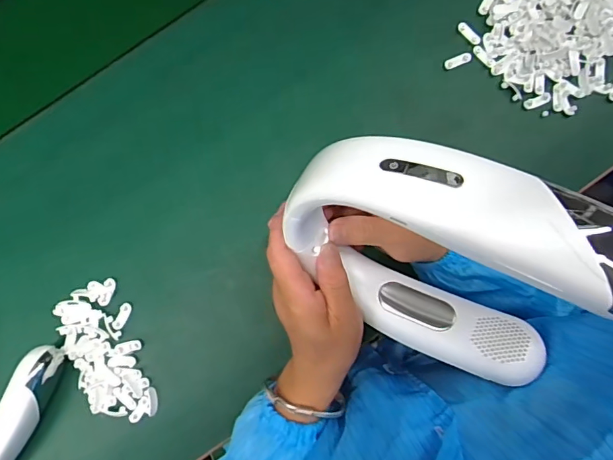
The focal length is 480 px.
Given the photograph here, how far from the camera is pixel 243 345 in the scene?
0.491m

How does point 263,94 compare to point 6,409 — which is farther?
point 263,94

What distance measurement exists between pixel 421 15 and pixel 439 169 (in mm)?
375

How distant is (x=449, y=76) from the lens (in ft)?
1.728

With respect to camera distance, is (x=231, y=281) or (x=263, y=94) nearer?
(x=231, y=281)

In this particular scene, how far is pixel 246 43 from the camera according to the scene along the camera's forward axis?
21.91 inches

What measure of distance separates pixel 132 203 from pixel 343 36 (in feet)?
0.994

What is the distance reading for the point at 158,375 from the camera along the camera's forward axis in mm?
500

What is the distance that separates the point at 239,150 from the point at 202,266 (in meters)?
0.129

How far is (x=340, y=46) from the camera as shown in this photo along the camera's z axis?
0.558 m

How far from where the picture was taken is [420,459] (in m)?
0.304

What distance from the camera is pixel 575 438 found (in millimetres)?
271

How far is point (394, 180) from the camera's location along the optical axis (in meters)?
0.244

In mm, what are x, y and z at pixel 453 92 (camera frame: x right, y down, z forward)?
(159, -150, 526)

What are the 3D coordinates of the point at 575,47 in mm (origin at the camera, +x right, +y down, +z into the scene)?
(288, -196, 519)

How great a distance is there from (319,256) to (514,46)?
347mm

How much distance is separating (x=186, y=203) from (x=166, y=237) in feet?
0.138

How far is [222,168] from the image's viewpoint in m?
0.501

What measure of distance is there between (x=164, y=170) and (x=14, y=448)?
307 millimetres

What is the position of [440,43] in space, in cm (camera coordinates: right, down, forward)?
(14.8, -20.6, 53.5)
